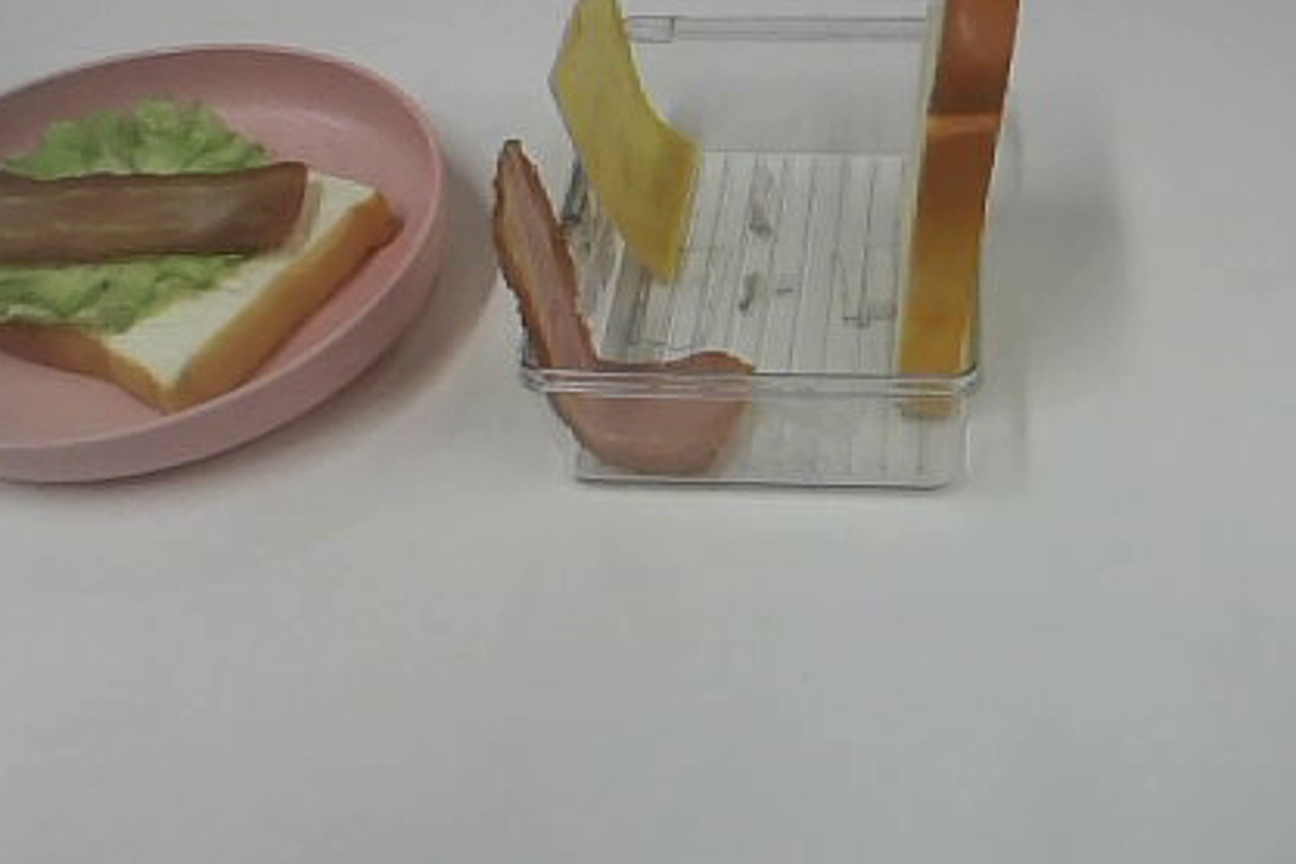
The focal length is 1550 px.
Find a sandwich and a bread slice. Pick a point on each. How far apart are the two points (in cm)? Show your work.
Sandwich: pixel (144, 253), depth ≈ 49.9 cm
Bread slice: pixel (191, 352), depth ≈ 47.8 cm
Gap in the image plane ≈ 4.2 cm
Depth gap = 49.9 - 47.8 = 2.1 cm
Distance = √(gap in the image plane² + depth gap²) = √(4.2² + 2.1²) = 4.7 cm
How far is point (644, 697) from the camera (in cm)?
42.3
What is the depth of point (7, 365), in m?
0.50
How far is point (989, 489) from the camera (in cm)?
46.8
